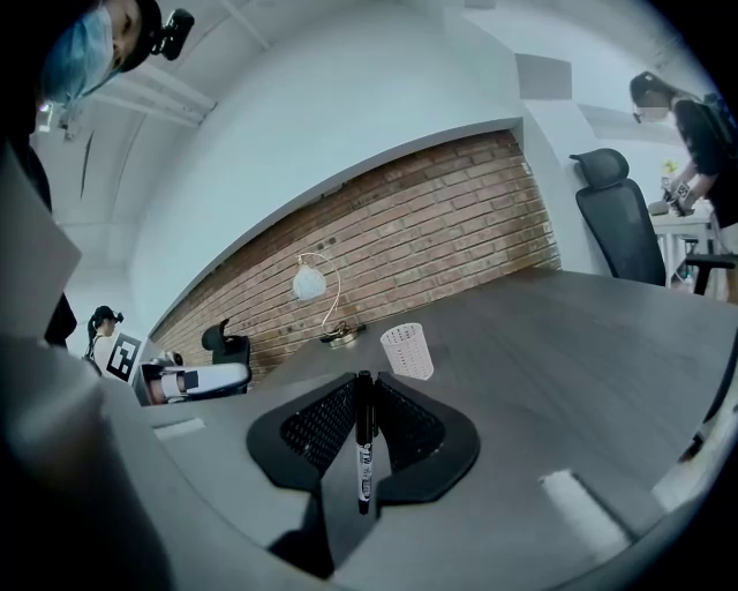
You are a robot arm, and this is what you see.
The camera's distance to the point at (471, 256) comes out to 0.71 m.
As for the point at (298, 373) and the point at (527, 238), the farther away is the point at (527, 238).
The z-distance from the camera to the point at (303, 338) is 0.96 m.
Of the point at (355, 252) and the point at (258, 322), the one nearer the lens is the point at (355, 252).
